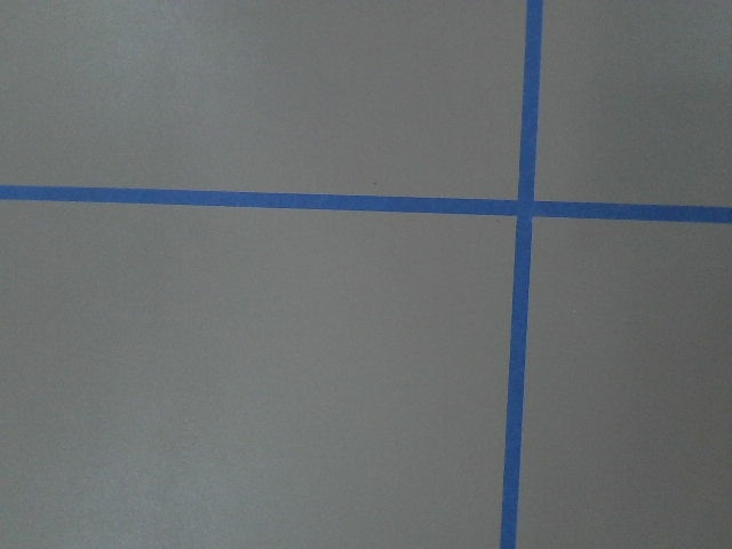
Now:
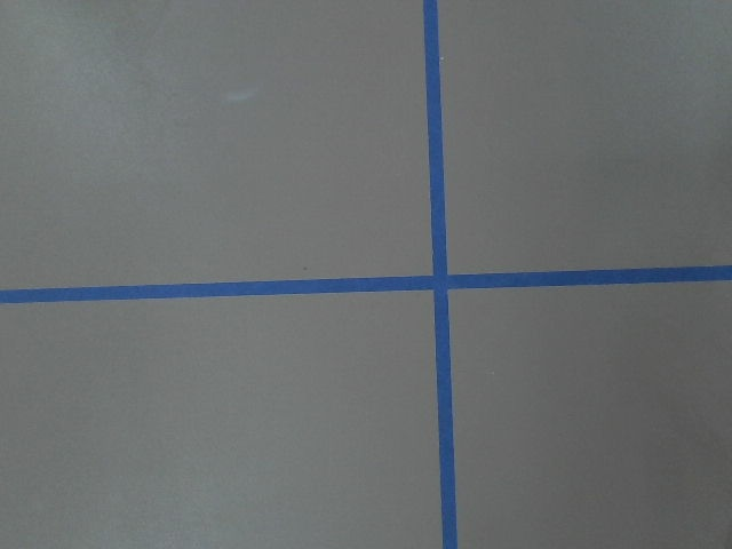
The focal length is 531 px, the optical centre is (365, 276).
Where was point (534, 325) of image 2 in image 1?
[625, 261]
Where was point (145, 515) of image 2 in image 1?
[186, 437]
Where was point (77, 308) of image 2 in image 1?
[120, 211]
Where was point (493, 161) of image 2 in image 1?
[596, 76]
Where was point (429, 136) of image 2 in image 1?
[526, 42]
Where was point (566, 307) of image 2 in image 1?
[662, 243]
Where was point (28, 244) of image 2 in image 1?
[68, 137]
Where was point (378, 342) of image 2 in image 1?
[450, 269]
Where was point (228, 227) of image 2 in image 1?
[292, 131]
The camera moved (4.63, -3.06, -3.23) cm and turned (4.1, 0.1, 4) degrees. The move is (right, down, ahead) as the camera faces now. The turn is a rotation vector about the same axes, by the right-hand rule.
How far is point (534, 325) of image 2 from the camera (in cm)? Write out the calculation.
In image 1: (625, 261)
Lens distortion: small
Without the rotation = (625, 261) rotated by (-4.1, -0.1, -4) degrees = (623, 281)
Disparity in x = 623 - 534 = 89 px
Pixels from centre = 623 - 365 = 258 px
Depth = (focal length × move right - pixels from centre × move ahead) / disparity = (531 × 4.63 - 258 × (-3.23)) / 89 = (2458.53 - (-833.34)) / 89 = 3291.87 / 89 = 37.0 cm
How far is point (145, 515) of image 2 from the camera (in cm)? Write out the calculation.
In image 1: (186, 437)
Lens distortion: small
Without the rotation = (186, 437) rotated by (-4.1, -0.1, -4) degrees = (194, 492)
Disparity in x = 194 - 145 = 49 px
Pixels from centre = 194 - 365 = -171 px
Depth = (focal length × move right - pixels from centre × move ahead) / disparity = (531 × 4.63 - (-171) × (-3.23)) / 49 = (2458.53 - 552.33) / 49 = 1906.2 / 49 = 38.9 cm
